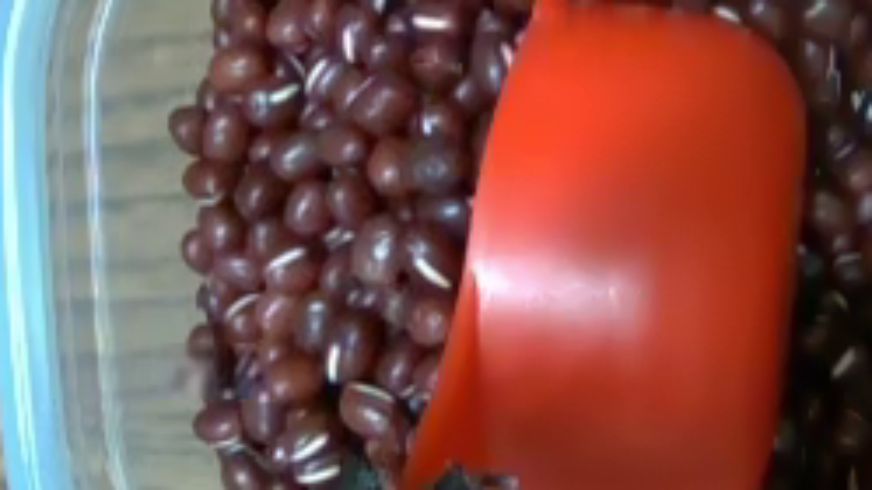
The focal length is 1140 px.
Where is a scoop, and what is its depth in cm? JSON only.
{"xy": [604, 400], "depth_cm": 10.8}
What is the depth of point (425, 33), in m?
0.135
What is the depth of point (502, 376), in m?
0.108
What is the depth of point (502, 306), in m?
0.107
